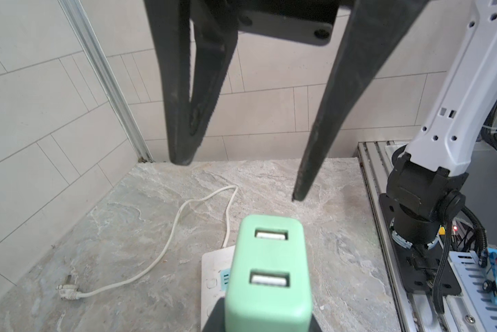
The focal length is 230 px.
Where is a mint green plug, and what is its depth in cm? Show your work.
Location: (269, 293)
Edge pixels: (226, 293), (311, 293)
Apparent size = 311 - 226 = 85 px
Actual size ~ 2.5 cm
Distance = focal length * actual size / apparent size = 230 * 2.5 / 85 = 6.8 cm
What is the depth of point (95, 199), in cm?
64.9
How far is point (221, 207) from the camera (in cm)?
53.8
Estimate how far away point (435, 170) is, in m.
0.289
